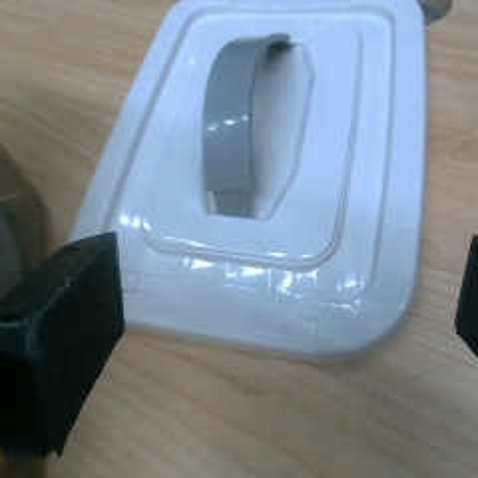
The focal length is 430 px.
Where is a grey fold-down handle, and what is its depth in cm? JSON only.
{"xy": [230, 132], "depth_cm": 19.6}
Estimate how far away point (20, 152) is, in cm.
26.8
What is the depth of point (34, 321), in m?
0.064
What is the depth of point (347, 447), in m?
0.168
